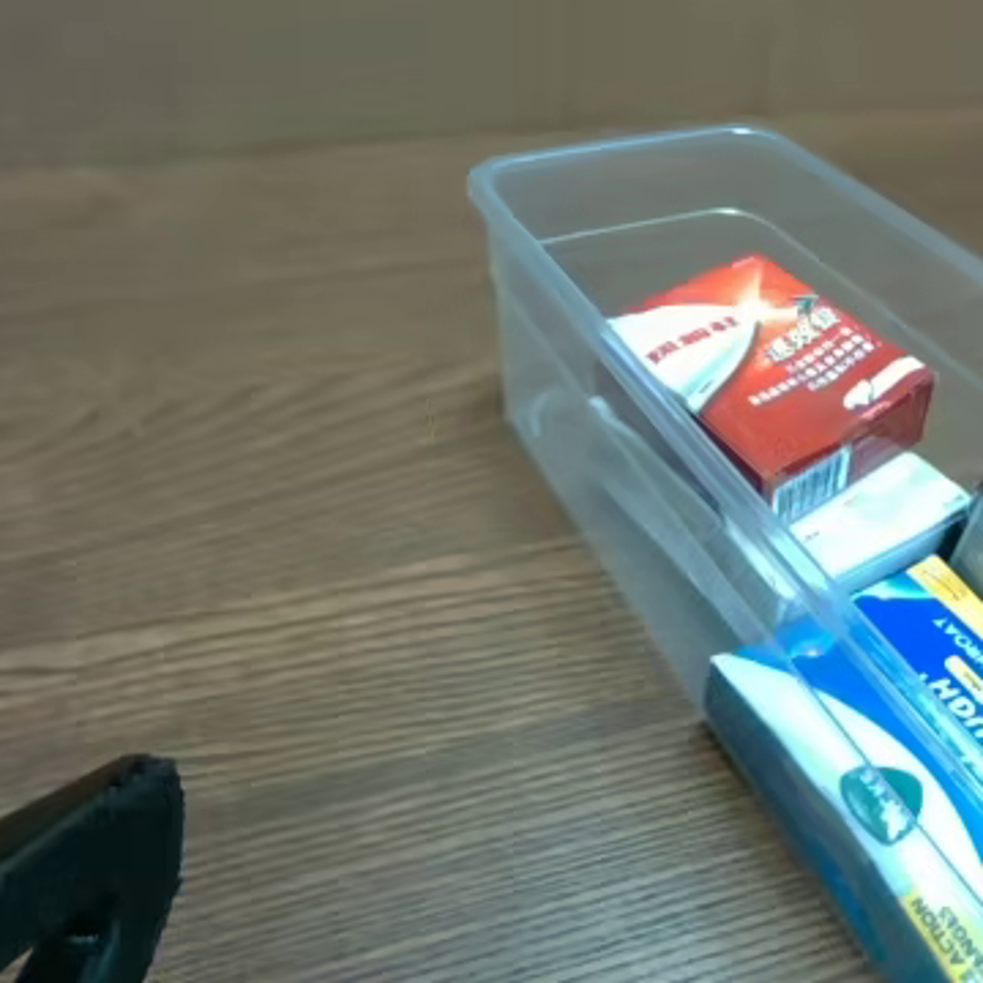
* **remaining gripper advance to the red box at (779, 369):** 19.2 centimetres
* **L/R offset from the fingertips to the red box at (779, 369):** right by 5.4 centimetres
